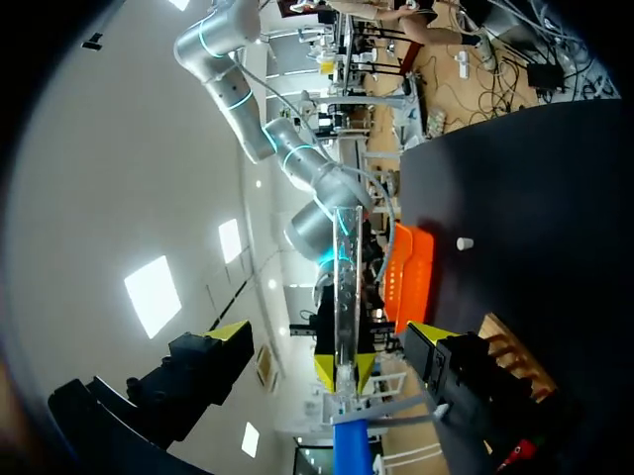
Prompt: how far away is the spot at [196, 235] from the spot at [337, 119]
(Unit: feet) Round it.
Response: 12

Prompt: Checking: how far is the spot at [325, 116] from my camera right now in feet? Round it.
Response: 15

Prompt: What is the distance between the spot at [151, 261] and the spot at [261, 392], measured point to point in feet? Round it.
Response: 11

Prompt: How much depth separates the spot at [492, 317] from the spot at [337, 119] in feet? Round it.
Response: 13

